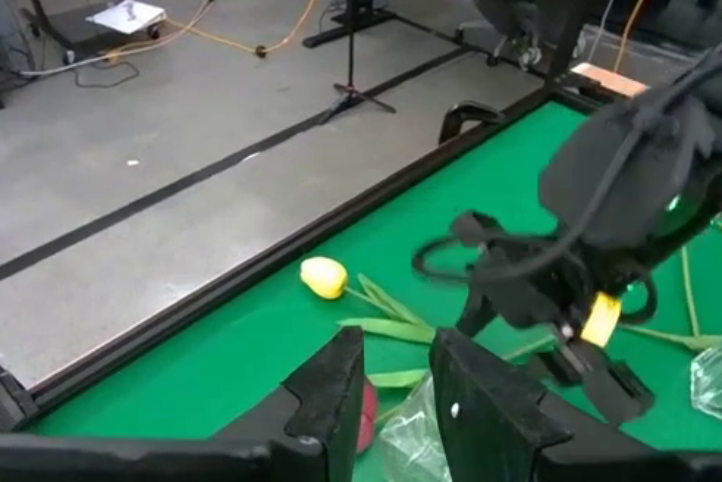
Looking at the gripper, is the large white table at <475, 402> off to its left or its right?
not in the image
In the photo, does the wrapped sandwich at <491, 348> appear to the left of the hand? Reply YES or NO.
not in this picture
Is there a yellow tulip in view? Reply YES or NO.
YES
